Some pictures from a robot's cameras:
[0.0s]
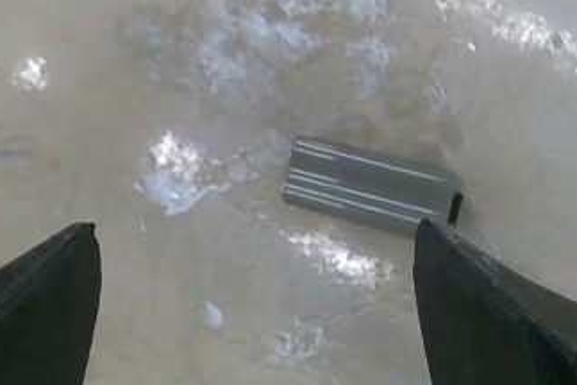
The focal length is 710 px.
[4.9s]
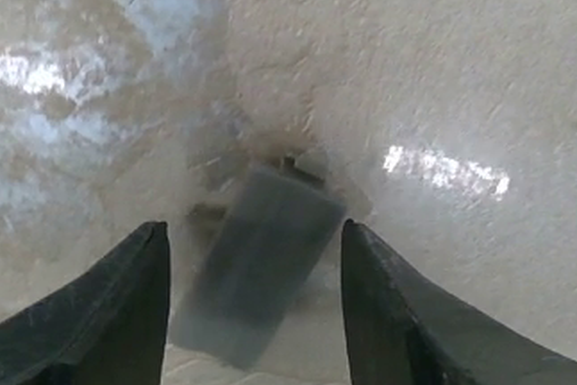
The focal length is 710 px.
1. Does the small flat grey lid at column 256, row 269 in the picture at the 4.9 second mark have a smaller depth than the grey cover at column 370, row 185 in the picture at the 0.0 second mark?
Yes
